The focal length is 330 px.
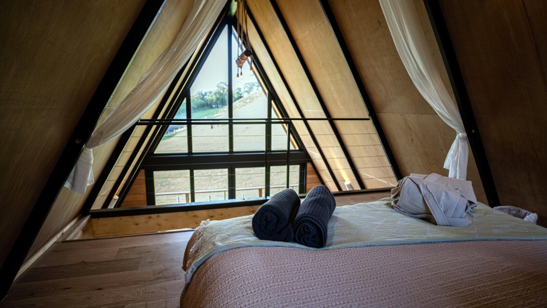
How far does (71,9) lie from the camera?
127 cm

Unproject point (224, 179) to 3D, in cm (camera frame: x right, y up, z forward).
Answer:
(-96, -49, 639)

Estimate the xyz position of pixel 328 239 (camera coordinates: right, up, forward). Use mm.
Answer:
(239, -374, 1438)

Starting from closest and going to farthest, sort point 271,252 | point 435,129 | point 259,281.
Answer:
point 259,281
point 271,252
point 435,129

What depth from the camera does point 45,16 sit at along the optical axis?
1.15 m

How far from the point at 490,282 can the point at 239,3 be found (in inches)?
157

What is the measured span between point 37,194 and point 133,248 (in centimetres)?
73

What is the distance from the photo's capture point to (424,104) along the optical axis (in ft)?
9.04

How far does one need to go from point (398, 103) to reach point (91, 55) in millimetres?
2500

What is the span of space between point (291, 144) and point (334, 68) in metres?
3.12

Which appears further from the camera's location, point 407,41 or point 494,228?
point 407,41

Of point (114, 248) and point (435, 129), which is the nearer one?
point (114, 248)

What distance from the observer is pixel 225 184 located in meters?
6.43

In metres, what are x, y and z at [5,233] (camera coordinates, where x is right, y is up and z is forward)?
(-1.43, -0.43, 1.75)

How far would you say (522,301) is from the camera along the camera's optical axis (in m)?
1.02

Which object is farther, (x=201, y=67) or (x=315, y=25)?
(x=201, y=67)

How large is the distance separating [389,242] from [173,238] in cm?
176

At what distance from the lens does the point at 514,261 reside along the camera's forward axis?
4.16 feet

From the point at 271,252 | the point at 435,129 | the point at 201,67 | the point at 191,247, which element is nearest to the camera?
the point at 271,252

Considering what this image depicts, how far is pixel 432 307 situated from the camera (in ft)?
3.18

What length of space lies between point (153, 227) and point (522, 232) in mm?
2785

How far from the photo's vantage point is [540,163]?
2092 mm

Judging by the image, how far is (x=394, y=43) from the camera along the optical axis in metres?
2.66
